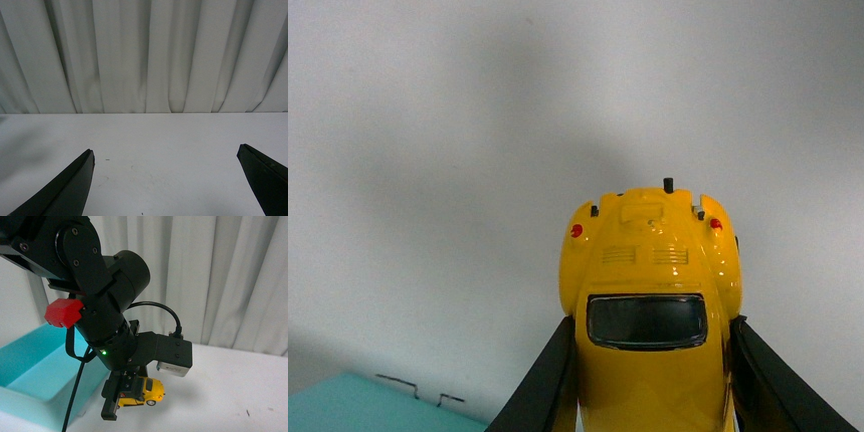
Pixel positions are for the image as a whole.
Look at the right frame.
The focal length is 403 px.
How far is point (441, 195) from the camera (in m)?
0.211
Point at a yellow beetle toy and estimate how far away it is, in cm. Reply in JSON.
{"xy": [649, 344], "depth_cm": 8.0}
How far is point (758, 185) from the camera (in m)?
0.175
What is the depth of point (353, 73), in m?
0.208
